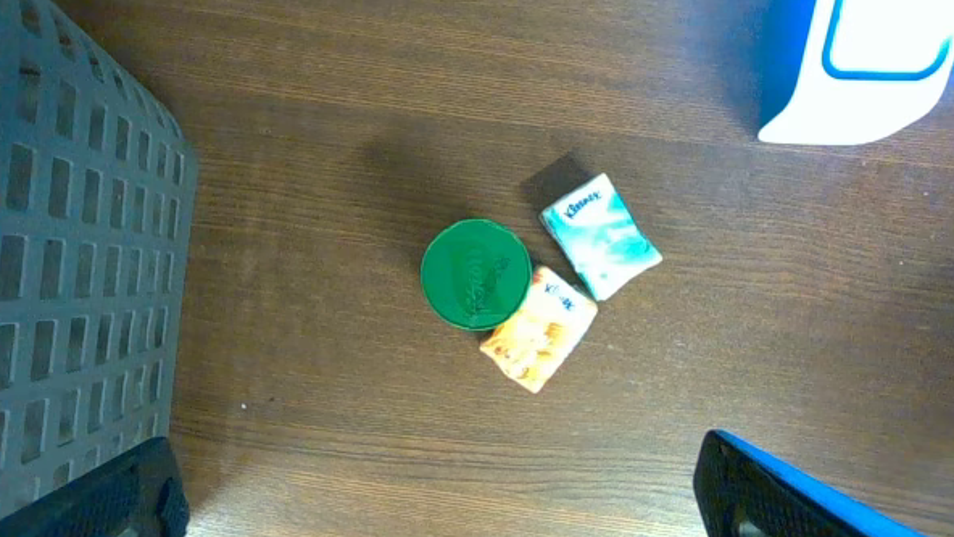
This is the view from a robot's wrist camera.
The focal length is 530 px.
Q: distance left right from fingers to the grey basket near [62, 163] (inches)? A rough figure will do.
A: 7 inches to the left.
